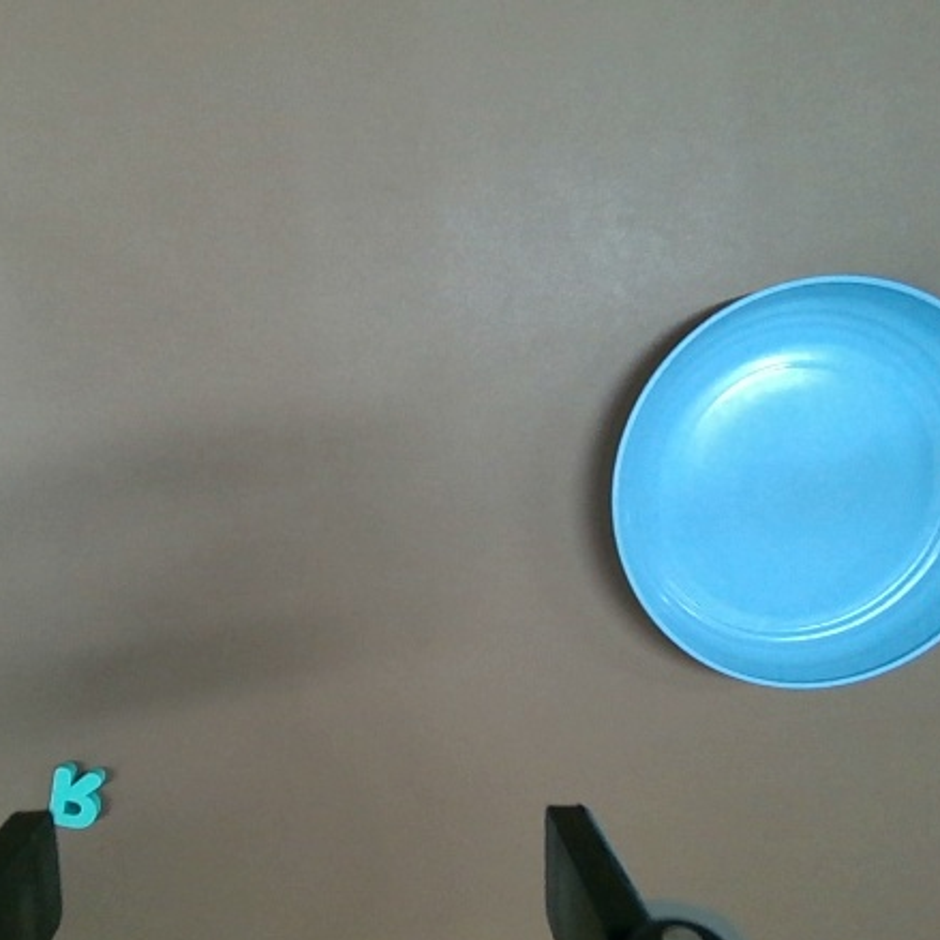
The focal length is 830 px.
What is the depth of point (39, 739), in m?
0.445
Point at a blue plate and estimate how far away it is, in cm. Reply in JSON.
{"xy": [827, 459], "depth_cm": 40.4}
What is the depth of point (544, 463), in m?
0.413
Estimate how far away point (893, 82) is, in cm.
37.8
